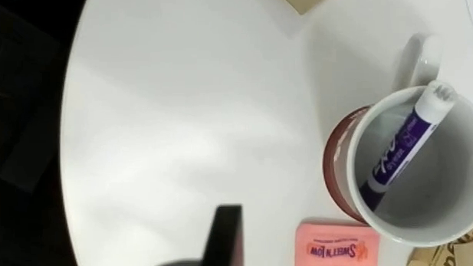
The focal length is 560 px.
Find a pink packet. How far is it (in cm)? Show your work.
Position in the image: (337, 247)
Edges: (294, 245), (378, 248)
Span in pixels = sqrt((378 - 294)^2 + (248 - 245)^2) = 84 px
Actual span: about 6.4 cm
Distance = focal length * actual span / span in pixels = 560 * 6.4 / 84 = 42.7 cm
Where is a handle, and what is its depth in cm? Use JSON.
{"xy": [427, 60], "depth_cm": 33.5}
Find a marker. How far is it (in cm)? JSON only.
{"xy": [403, 148], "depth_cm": 33.7}
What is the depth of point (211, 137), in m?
0.408
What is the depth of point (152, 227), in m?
0.403
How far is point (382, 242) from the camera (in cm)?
42.4
